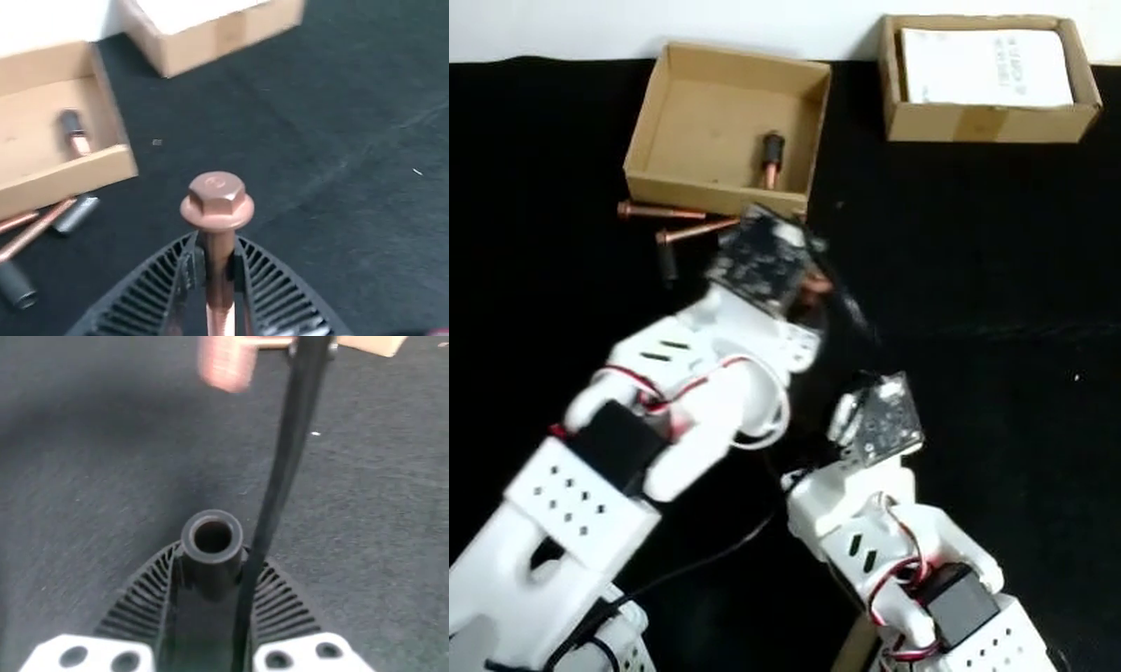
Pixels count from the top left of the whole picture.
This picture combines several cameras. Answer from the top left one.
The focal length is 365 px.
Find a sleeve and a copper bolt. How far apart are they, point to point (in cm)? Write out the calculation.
Sleeve: pixel (80, 212), depth: about 27.3 cm
Copper bolt: pixel (217, 206), depth: about 10.9 cm
Offset in the image plane: about 11.2 cm
Depth offset = 27.3 - 10.9 = 16.4 cm
Total distance = sqrt(offset in the image plane^2 + depth offset^2) = sqrt(11.2^2 + 16.4^2) = 19.9 cm
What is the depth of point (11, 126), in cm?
31.4
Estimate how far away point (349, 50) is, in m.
0.405
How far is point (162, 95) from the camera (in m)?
0.347
